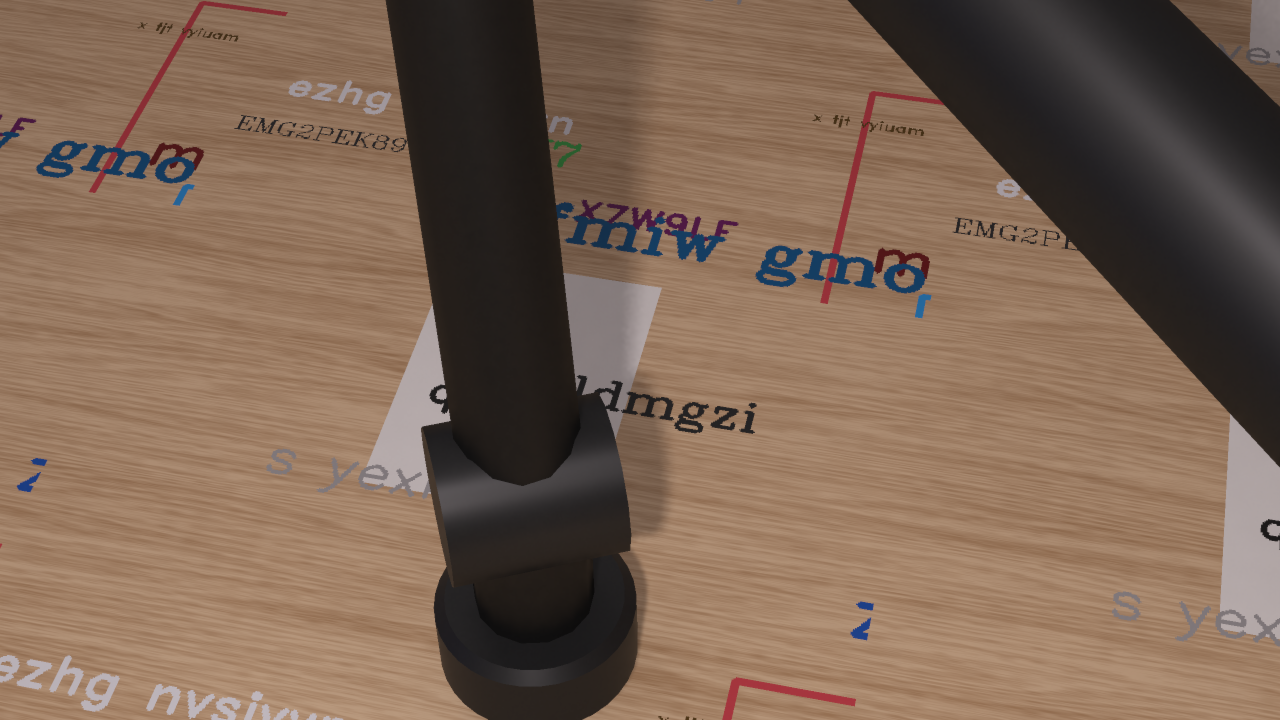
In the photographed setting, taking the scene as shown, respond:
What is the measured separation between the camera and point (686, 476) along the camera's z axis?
0.811 meters

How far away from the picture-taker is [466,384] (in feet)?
2.114

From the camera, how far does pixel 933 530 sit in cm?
79.1

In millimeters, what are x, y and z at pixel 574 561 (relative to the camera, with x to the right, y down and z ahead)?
(-21, 65, 682)

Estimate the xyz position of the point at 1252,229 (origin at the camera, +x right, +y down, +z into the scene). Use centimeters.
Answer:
(9.8, -2.1, 33.7)

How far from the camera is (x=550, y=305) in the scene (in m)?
0.633

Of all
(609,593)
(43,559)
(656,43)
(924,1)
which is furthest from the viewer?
(656,43)

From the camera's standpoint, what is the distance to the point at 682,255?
892mm

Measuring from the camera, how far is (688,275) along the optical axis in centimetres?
88.4

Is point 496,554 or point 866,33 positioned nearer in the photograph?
point 496,554

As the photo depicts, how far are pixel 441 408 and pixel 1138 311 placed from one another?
50.6cm

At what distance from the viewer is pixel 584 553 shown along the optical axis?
67.8 cm

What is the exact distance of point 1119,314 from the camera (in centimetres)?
86.5

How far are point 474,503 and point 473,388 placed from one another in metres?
0.040

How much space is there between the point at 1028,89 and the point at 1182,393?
50.1 centimetres

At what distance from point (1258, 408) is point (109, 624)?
1.736 ft

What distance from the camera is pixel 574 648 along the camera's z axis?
28.20 inches

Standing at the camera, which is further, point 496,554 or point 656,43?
point 656,43

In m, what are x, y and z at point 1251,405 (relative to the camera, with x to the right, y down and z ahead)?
(0.099, 0.007, 0.339)

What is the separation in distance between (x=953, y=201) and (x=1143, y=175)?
1.862ft

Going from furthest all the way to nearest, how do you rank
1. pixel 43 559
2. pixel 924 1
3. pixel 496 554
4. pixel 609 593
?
1. pixel 43 559
2. pixel 609 593
3. pixel 496 554
4. pixel 924 1

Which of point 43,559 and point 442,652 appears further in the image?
point 43,559

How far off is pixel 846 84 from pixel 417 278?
224 mm
